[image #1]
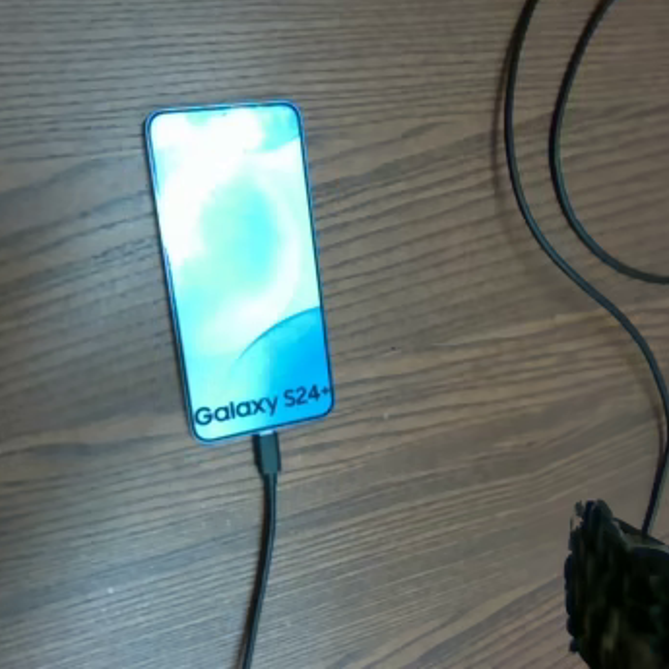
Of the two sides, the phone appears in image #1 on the left.
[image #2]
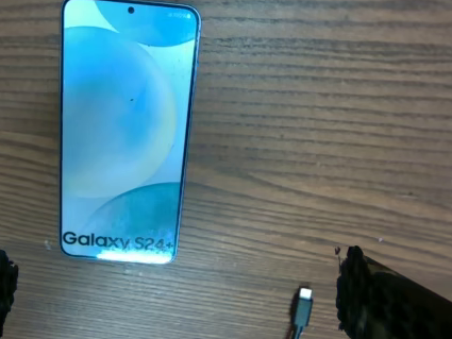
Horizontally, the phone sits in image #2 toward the left.
